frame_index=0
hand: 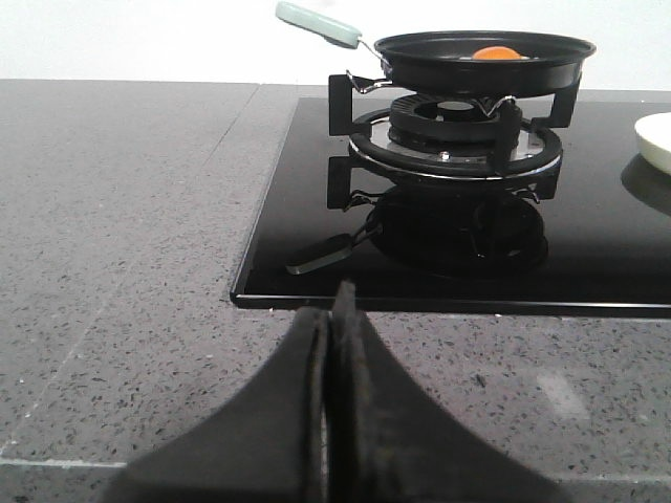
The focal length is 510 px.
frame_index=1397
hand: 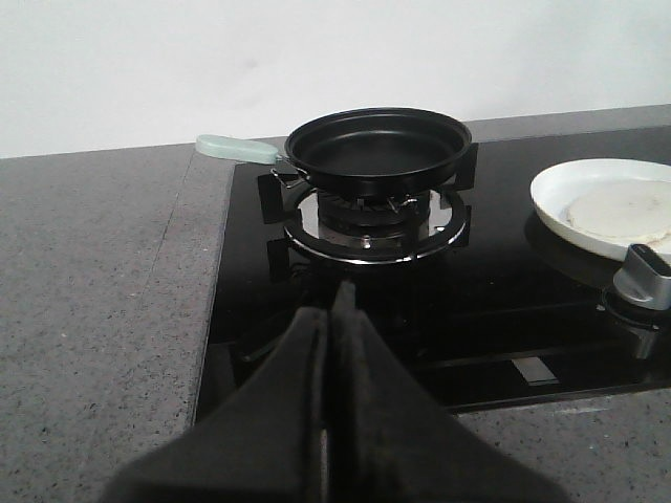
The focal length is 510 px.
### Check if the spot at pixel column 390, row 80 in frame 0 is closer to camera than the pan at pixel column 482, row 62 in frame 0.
No.

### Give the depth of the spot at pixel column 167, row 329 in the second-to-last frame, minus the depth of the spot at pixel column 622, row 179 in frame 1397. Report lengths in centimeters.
-30 cm.

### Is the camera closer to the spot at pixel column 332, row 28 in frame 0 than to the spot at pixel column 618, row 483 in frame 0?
No.

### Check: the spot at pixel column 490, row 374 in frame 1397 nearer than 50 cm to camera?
Yes.

